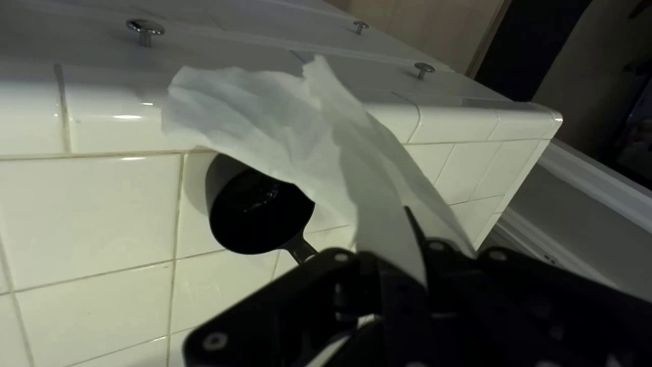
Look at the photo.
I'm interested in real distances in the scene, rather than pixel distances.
- How far does point <83, 334> sit from point <31, 40>? A rough figure will do.
- 241 mm.
- I'd like the distance from the camera to point <311, 232>. A rough figure will do.
- 423 mm.
- Give me the range from the camera to point <207, 348>. A rough figure will do.
- 83 mm.
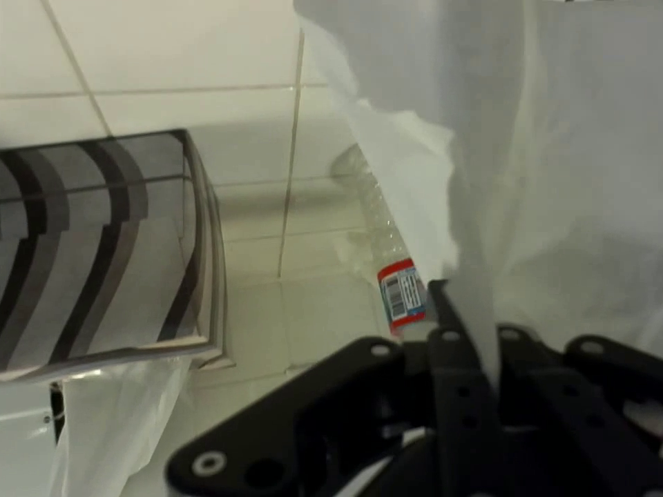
- How far does point <101, 284> sit from point <208, 299>? A rough figure will do.
- 57 mm.
- I'd like the distance from the camera to point <433, 381>. A rough figure will do.
- 99 mm.
- Give me the range from the camera to point <101, 284>. A rough figure will do.
- 279 mm.
